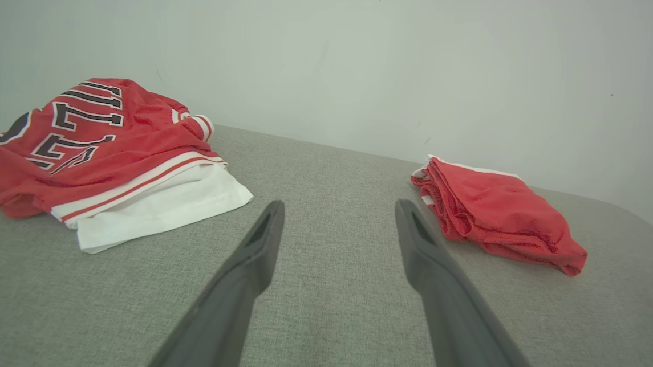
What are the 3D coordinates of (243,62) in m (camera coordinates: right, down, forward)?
(-0.166, -0.244, 0.569)

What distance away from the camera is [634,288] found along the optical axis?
0.896ft

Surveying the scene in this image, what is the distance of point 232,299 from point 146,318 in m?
0.149

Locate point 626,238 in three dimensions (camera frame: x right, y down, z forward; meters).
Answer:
(0.461, 0.083, 0.378)

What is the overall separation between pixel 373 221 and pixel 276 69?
42.4 cm

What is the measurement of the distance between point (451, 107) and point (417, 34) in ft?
0.560

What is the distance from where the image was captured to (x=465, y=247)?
276 millimetres

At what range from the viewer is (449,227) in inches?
10.94

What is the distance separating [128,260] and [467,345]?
23.0 centimetres

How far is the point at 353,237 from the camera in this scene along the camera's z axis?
0.847 feet

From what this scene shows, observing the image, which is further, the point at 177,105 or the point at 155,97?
the point at 177,105

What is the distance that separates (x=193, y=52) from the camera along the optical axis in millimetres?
561

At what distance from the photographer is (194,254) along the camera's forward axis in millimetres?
214

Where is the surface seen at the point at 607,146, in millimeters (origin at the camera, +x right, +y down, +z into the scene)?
(696, -94, 633)

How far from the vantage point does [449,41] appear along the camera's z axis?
0.544 metres

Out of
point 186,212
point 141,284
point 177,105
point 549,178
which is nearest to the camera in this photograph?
point 141,284

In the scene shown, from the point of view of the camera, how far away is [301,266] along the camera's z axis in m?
0.221

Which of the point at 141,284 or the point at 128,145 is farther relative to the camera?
the point at 128,145

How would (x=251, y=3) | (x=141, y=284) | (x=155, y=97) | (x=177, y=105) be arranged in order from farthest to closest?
(x=251, y=3) > (x=177, y=105) > (x=155, y=97) > (x=141, y=284)

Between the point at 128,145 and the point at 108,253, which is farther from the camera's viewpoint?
the point at 128,145

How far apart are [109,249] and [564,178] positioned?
2.997ft

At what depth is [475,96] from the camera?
0.590 m

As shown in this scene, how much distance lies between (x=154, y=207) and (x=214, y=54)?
1.432ft
